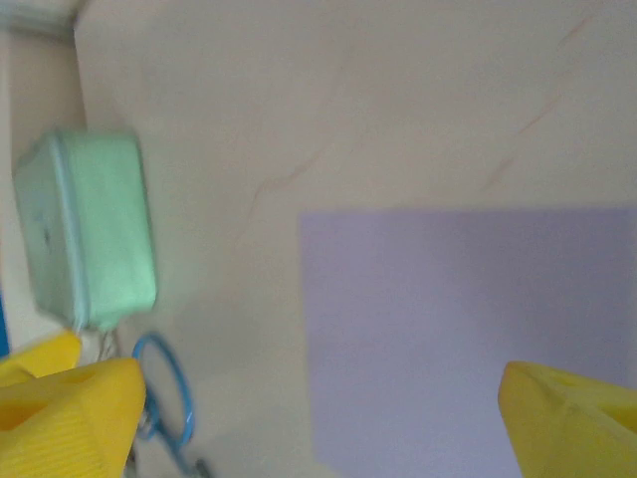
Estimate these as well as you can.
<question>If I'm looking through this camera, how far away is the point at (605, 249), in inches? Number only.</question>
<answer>6.2</answer>
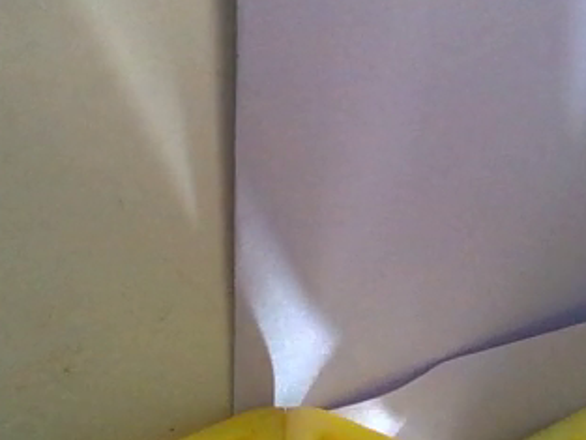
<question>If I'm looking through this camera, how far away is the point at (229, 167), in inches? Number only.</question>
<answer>3.1</answer>
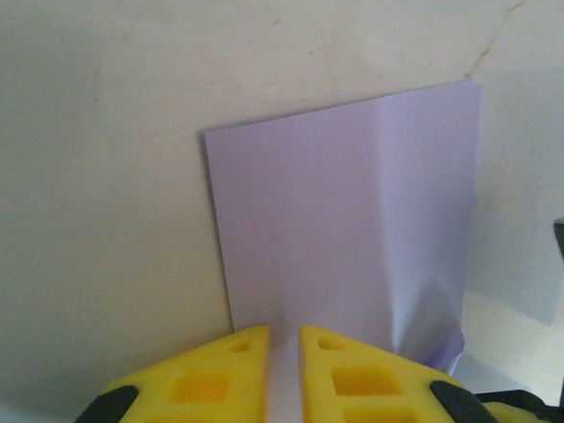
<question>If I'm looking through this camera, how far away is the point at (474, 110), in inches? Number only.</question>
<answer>4.9</answer>
